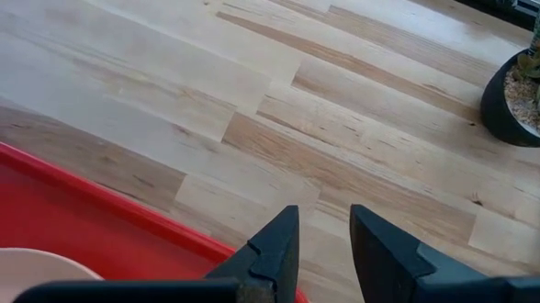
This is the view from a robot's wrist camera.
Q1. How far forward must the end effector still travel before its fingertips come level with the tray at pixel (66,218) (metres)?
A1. Still 0.164 metres.

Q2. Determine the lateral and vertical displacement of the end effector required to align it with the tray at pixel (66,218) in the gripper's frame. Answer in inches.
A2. It's 9.6 inches to the left and 3.8 inches down in the gripper's frame.

